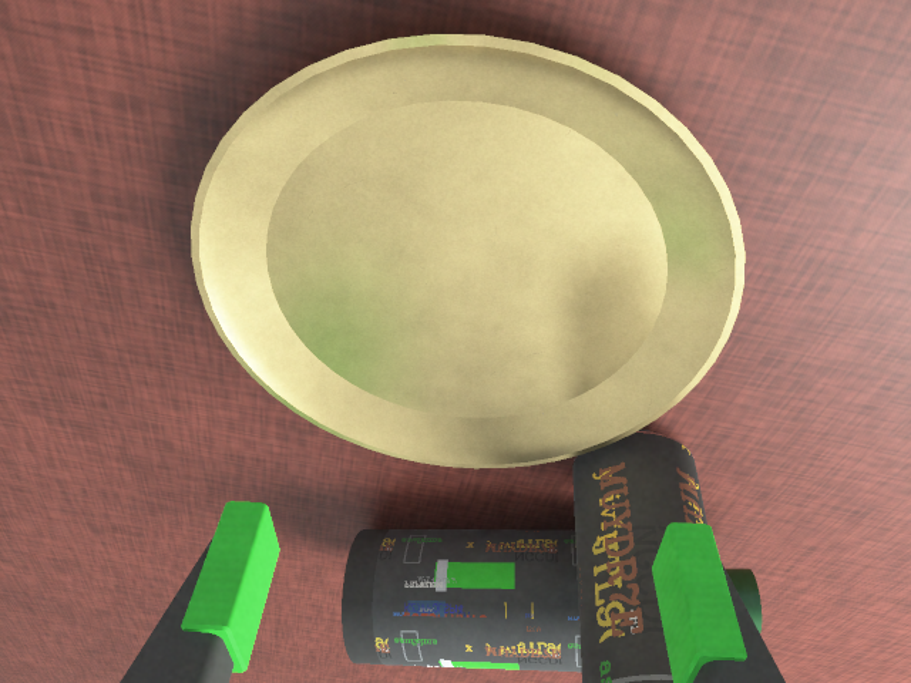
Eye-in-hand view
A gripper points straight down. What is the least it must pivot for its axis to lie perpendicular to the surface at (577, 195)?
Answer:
0°
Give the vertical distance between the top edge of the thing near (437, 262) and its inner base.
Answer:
0.010 m
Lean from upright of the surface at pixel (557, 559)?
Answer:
6°
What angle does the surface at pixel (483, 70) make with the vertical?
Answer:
62°
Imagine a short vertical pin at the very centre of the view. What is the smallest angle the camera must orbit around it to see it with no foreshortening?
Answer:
46°
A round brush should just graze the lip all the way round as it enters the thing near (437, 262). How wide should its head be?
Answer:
0.179 m
